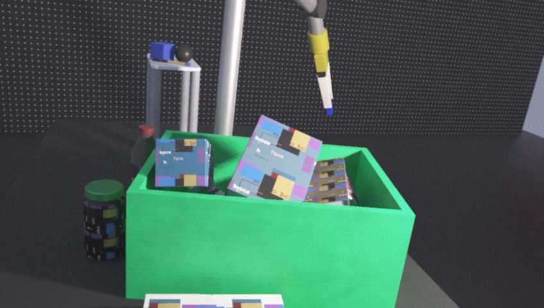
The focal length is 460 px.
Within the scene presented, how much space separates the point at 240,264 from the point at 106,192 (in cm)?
24.1

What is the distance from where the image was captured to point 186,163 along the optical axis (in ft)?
2.234

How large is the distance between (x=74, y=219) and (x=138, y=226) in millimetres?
307

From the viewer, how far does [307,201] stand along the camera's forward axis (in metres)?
0.710

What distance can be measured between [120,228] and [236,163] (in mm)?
262

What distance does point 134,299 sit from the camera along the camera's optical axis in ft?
2.219

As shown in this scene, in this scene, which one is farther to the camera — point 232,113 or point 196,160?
point 232,113

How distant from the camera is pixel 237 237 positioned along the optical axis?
652mm

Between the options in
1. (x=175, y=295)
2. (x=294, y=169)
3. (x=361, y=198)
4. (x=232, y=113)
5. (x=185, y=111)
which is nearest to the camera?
(x=175, y=295)

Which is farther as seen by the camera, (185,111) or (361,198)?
(185,111)

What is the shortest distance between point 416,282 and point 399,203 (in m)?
0.196

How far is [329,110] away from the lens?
1432mm

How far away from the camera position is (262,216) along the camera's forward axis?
2.108ft

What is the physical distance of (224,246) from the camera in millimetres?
656

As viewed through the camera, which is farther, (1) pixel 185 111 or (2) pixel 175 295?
(1) pixel 185 111

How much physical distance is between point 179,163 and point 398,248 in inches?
13.39

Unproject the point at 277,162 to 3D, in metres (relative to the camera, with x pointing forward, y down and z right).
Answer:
(0.748, 0.014, 0.009)

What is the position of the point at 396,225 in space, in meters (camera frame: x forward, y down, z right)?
(0.654, 0.101, 0.176)

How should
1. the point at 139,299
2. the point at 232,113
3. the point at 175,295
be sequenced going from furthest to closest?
the point at 232,113, the point at 139,299, the point at 175,295

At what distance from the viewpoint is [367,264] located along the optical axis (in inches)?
26.53

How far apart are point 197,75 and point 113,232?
0.467 metres

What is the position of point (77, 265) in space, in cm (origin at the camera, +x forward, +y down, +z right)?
(74.2, 17.8, -31.2)

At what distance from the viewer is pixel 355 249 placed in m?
0.665
